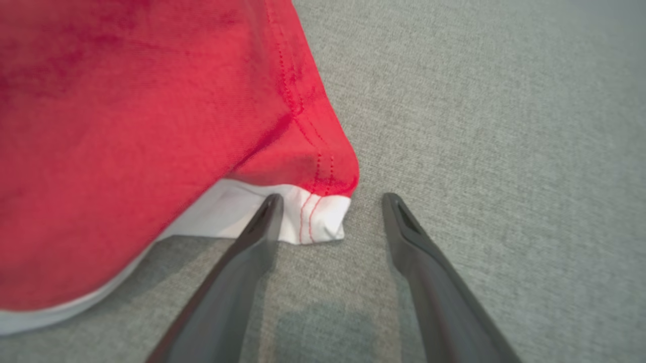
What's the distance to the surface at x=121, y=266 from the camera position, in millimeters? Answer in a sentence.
Seen from the camera, the surface at x=121, y=266 lies at a depth of 80 mm.
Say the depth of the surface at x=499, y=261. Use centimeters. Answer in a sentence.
From where the picture was taken, the surface at x=499, y=261 is about 9.2 cm away.
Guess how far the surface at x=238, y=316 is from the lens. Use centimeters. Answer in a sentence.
The distance from the camera to the surface at x=238, y=316 is 6.5 cm.
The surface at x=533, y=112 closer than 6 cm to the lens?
nope
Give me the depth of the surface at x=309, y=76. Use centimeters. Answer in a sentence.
The distance from the camera to the surface at x=309, y=76 is 11.8 cm.
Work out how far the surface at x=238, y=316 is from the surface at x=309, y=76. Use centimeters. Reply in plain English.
Straight-line distance, the surface at x=238, y=316 to the surface at x=309, y=76: 10.2 cm.
